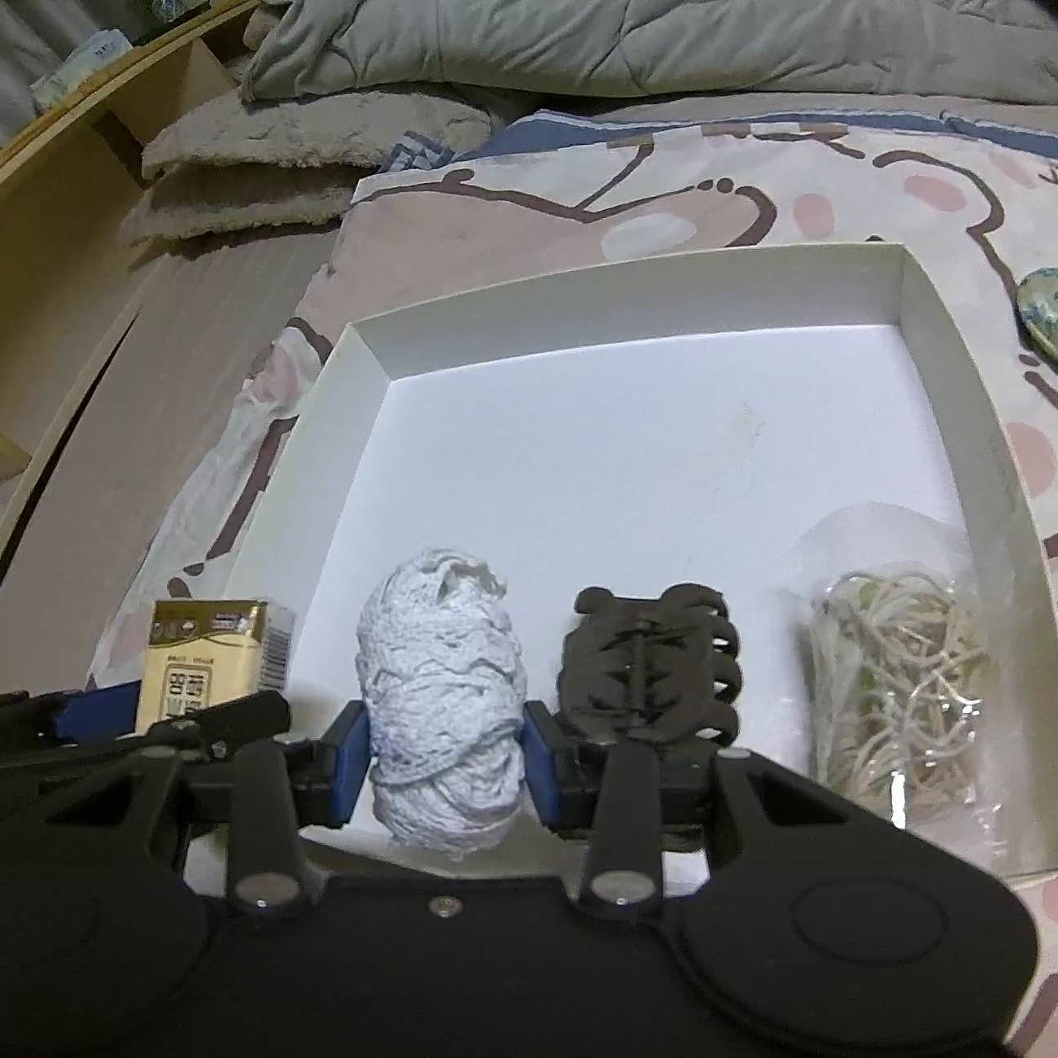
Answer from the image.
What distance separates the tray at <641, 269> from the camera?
around 10.3 inches

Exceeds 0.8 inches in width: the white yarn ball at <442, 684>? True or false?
true

